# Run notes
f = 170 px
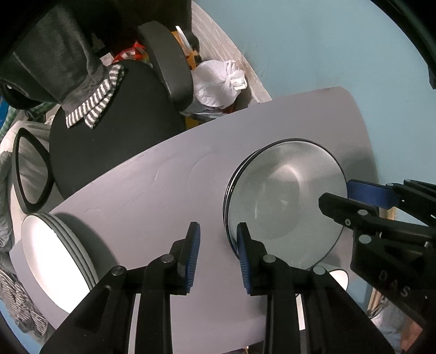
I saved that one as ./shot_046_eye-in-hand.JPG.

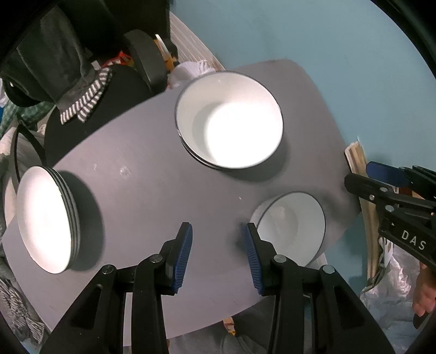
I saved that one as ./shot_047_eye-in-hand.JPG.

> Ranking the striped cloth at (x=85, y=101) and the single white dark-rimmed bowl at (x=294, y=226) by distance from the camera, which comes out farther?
The striped cloth, it's more distant.
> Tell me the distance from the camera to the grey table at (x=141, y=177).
Close to 0.201 m.
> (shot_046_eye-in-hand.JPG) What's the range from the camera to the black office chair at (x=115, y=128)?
0.355 m from the camera.
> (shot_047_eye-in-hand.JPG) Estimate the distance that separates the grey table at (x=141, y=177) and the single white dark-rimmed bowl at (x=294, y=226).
Close to 0.228 m.
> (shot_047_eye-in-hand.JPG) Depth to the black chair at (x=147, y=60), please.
Roughly 0.256 m from the viewpoint.
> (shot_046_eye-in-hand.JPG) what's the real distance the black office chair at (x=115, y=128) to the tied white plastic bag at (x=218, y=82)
Roughly 0.340 m in a straight line.
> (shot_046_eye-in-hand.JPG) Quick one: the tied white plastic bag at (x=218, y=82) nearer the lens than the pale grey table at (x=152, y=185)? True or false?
false
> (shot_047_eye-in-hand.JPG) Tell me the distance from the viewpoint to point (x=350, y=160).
Approximately 0.238 m.
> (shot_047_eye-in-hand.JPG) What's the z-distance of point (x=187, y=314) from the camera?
0.200 m.
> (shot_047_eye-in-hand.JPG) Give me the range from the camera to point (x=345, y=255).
I'd estimate 0.322 m.
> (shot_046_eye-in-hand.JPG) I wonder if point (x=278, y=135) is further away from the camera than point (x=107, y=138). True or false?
false
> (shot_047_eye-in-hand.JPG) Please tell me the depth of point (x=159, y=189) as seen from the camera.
0.204 m.
